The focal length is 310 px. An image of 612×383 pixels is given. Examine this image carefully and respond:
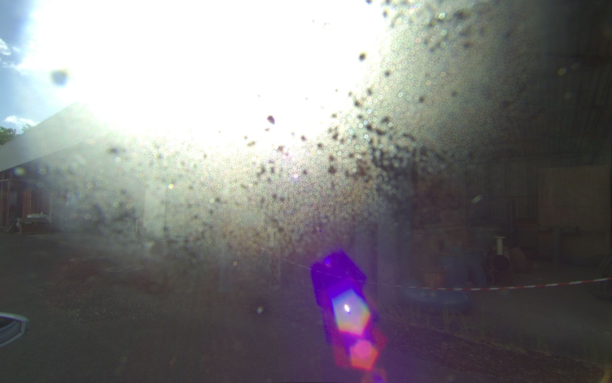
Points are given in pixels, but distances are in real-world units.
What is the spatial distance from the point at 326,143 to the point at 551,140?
956 cm

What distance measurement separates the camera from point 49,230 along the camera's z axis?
56.9ft

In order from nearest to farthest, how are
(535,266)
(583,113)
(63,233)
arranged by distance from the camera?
1. (535,266)
2. (583,113)
3. (63,233)

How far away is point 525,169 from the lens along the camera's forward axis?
15326mm

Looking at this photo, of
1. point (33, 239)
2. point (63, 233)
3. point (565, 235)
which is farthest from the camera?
point (63, 233)

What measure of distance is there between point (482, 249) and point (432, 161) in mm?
10490

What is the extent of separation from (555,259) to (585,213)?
1.59 m

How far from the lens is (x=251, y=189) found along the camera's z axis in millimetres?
9403

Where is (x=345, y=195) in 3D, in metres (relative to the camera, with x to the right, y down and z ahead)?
(1.68, -0.06, 13.55)

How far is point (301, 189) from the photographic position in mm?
11243

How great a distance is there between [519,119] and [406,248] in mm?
9021

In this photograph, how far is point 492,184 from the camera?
52.9 feet

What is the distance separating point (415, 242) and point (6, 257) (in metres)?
11.4

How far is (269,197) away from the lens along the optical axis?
9.99m

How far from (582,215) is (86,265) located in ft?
44.8

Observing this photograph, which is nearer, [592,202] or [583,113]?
[592,202]

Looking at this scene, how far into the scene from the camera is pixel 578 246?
9056 millimetres

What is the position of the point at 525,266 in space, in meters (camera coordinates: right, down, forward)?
(5.19, 1.56, 7.41)

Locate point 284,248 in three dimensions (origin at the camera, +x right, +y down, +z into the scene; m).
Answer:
(-0.47, 1.09, 6.90)

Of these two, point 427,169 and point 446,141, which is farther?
point 427,169

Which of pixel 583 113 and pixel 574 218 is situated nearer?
pixel 574 218

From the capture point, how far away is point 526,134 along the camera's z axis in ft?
41.7

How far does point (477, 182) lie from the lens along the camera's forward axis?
54.5 feet
